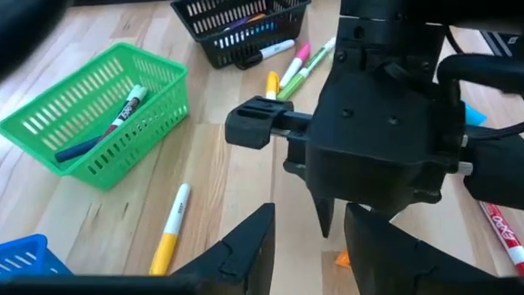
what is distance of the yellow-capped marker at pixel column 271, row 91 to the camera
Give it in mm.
around 341 millimeters
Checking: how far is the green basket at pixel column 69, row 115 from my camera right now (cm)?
around 31.7 centimeters
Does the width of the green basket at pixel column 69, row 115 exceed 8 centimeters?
yes
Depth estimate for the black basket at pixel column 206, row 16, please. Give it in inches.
around 16.5 inches
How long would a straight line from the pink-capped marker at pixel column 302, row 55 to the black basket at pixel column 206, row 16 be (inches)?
around 6.4 inches
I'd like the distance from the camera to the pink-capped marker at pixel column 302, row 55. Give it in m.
around 0.370 meters
